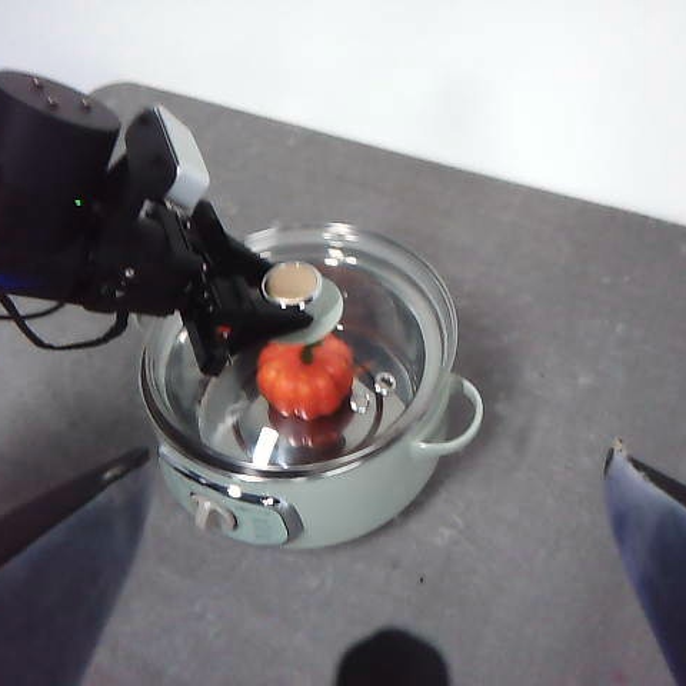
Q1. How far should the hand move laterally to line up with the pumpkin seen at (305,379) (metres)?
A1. left 0.061 m

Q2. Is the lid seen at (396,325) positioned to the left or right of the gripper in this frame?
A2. right

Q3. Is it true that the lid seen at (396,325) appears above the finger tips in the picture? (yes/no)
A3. yes

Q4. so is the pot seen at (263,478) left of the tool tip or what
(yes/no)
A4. yes

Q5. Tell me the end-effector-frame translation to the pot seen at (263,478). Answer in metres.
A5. left 0.078 m, down 0.168 m and forward 0.252 m

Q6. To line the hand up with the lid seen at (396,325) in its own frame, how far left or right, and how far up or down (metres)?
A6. right 0.014 m and down 0.111 m

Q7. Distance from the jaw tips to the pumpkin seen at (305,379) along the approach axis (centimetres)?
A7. 35.8 cm

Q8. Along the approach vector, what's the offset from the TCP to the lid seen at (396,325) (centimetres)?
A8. 39.5 cm

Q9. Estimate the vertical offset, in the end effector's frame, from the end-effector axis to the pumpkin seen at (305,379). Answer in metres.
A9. down 0.145 m

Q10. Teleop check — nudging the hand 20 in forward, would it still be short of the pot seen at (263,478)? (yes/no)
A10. no

